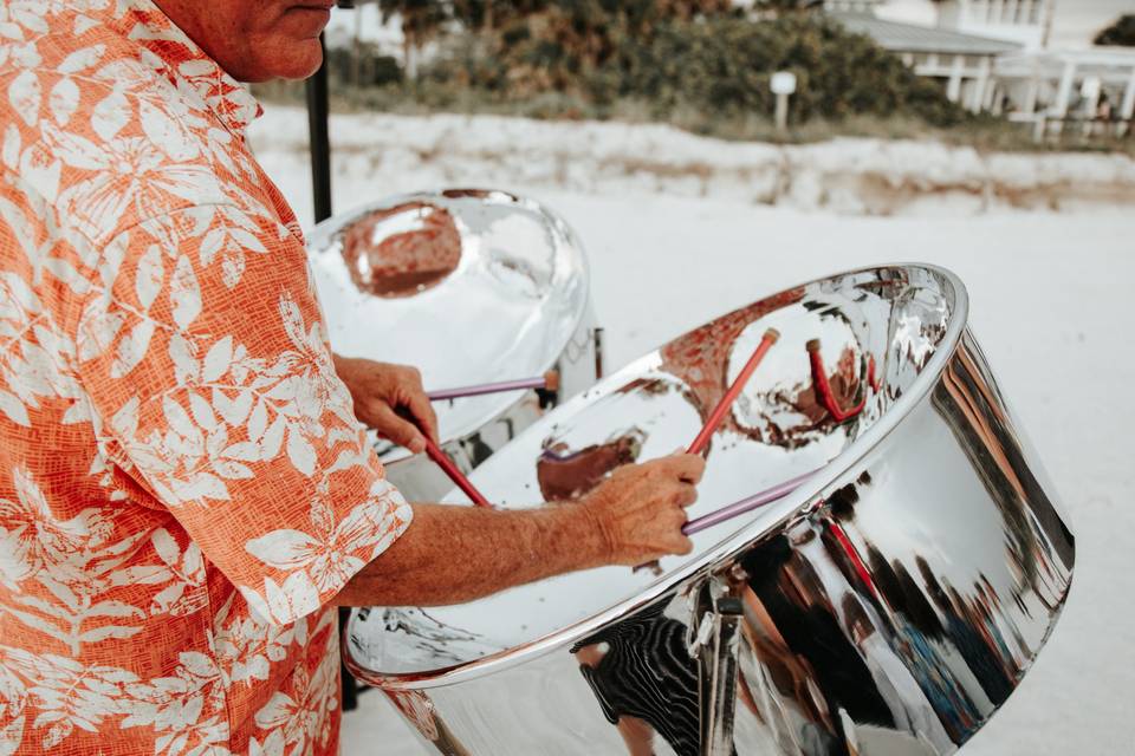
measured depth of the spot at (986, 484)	1.1 m
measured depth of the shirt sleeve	0.9 m
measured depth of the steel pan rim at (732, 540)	1.0 m
